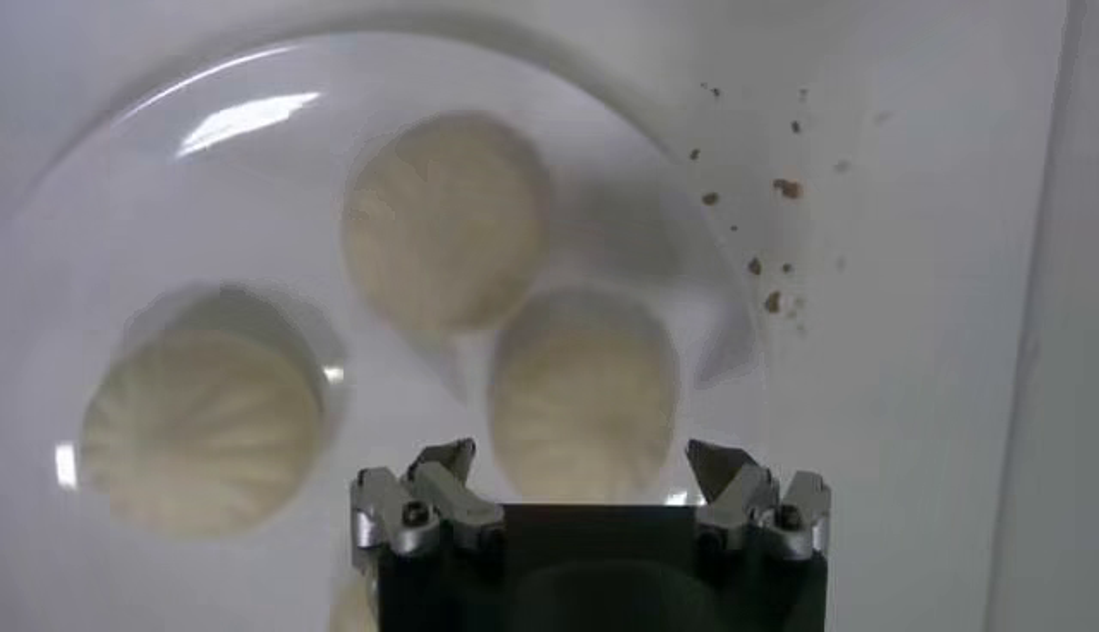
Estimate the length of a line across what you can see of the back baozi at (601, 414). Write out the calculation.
Actual size ≈ 8.4 cm
Opposite edges: (493, 414), (672, 414)
Size in pixels = 672 - 493 = 179 px
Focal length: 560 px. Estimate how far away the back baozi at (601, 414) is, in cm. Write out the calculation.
Distance = focal length · actual size / size in pixels = 560 · 8.4 / 179 = 26.3 cm
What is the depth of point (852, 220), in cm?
27.8
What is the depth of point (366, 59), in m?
0.221
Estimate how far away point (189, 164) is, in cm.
21.5
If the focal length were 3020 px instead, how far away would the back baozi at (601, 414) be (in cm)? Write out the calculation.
Distance = focal length · actual size / size in pixels = 3020 · 8.4 / 179 = 141.7 cm
